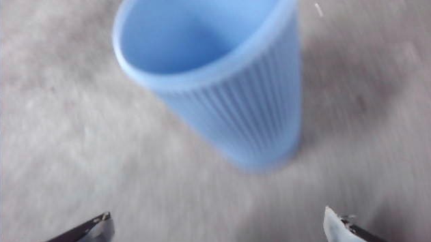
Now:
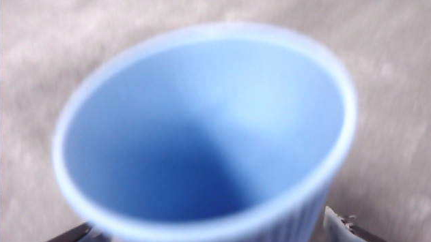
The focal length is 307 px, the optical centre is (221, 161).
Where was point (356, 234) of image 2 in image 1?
on the gripper
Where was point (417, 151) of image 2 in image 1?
[403, 4]
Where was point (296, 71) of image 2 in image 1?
out of view
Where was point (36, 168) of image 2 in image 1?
[91, 104]
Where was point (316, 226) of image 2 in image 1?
[318, 90]
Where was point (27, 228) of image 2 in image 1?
[101, 146]
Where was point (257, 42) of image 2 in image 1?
out of view
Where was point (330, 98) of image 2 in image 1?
out of view
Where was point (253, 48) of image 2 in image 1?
out of view
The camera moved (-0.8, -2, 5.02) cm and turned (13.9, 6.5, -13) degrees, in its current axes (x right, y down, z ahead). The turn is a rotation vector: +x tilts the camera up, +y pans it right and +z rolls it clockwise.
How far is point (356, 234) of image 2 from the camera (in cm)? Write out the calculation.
In image 1: it moves with the camera, so can't triangulate
Depth ≈ 11.0 cm
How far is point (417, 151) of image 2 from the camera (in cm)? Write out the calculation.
In image 1: (403, 4)
Lens distortion: small
With the camera's turn undone = (403, 4) rotated by (-13.9, -6.5, 13) degrees = (367, 129)
Disparity in x = 367 - 417 = -50 px
Pixels from centre = 367 - 221 = 146 px
Depth = (focal length × move right - pixels from centre × move ahead) / disparity = (307 × (-0.8) - 146 × 5.02) / (-50) = (-245.6 - 732.92) / (-50) = -978.52 / (-50) = 19.6 cm
